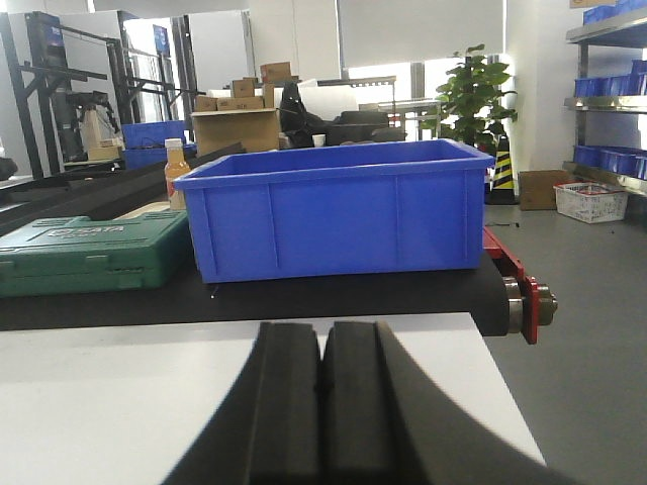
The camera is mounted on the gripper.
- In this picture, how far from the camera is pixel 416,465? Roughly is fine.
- Pixel 416,465 sits about 0.07 metres away.
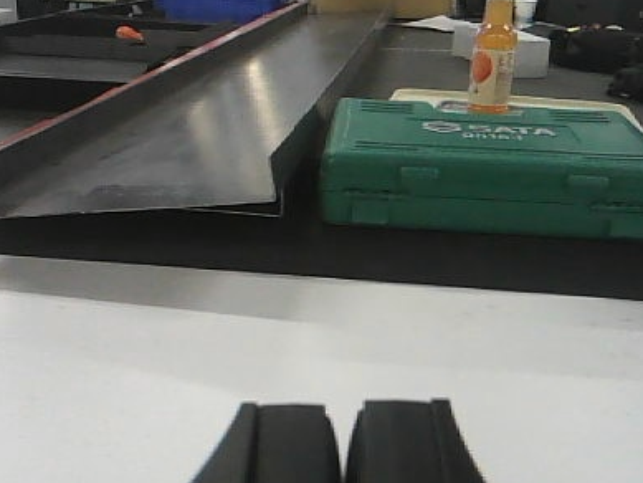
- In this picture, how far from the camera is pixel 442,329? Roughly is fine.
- Pixel 442,329 sits about 0.68 metres away.
